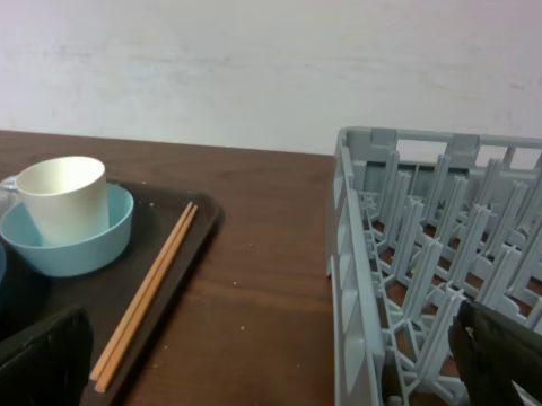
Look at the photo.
the brown tray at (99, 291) left or right of hand ... left
the brown tray depth along approach from the gripper tips ... 192mm
